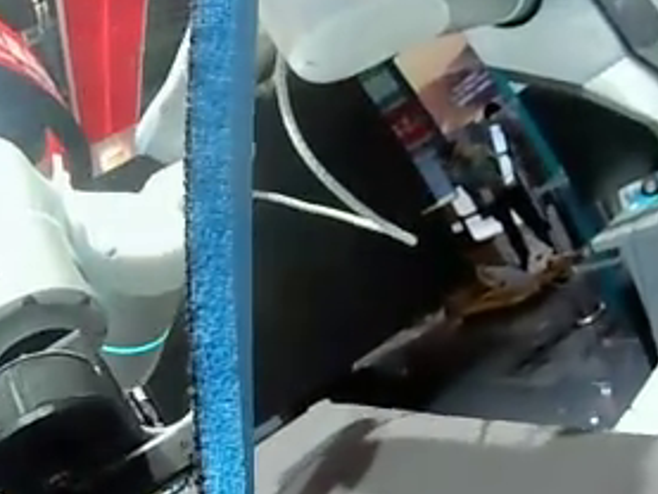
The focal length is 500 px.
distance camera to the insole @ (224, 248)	6 centimeters
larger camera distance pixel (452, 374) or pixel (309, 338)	pixel (452, 374)
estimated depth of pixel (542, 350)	251 centimeters
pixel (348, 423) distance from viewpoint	76 centimeters
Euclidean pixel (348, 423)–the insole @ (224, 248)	75 centimeters
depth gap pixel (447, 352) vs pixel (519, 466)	289 centimeters
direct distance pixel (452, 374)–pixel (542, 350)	62 centimeters
